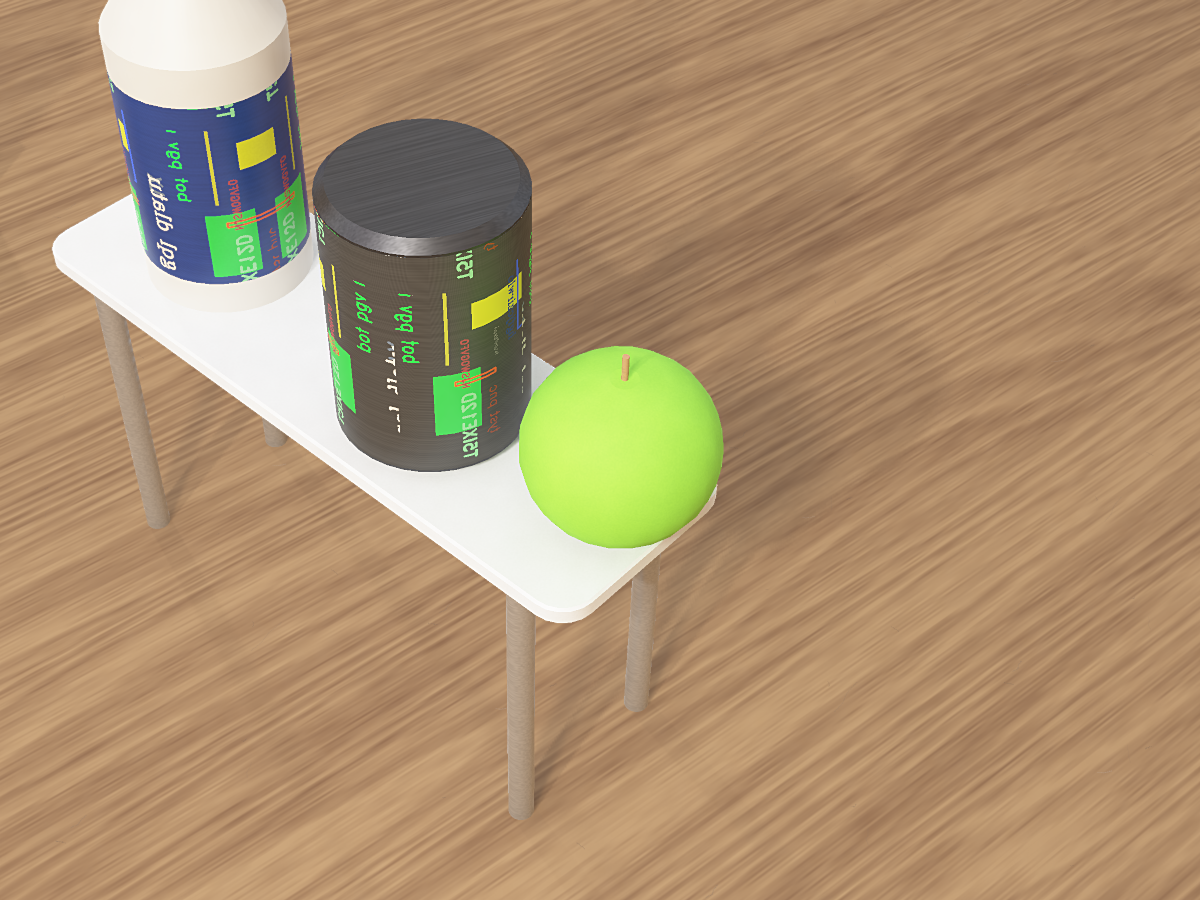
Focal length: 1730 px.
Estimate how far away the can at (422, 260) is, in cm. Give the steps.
True size ≈ 12.6 cm
Edge pixels: (422, 119), (422, 471)
Size in the image = 471 - 119 = 352 px
Distance from the camera = focal length × true size / size in the image = 1730 × 12.6 / 352 = 61.9 cm
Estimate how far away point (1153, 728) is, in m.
0.76
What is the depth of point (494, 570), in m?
0.61
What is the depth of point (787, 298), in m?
0.95
